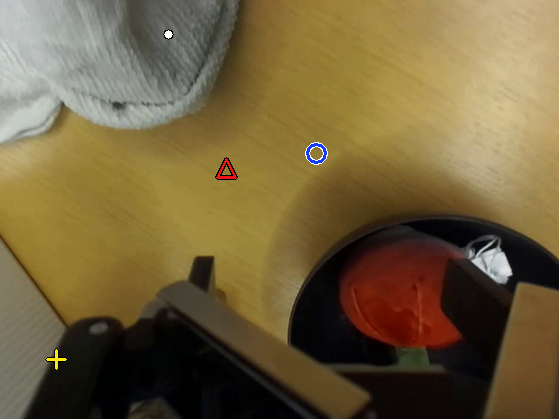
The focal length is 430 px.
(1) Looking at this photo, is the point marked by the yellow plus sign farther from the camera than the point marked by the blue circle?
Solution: no
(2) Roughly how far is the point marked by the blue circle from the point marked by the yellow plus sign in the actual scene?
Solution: 235 millimetres
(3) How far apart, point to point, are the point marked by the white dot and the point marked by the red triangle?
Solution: 100 millimetres
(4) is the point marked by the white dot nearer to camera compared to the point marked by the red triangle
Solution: yes
